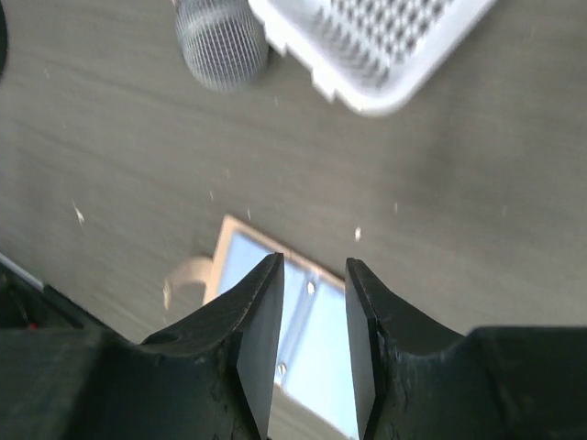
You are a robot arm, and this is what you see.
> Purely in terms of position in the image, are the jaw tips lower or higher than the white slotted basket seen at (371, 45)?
lower
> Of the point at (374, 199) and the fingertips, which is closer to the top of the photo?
the point at (374, 199)
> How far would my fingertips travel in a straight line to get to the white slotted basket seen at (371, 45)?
about 12.7 centimetres
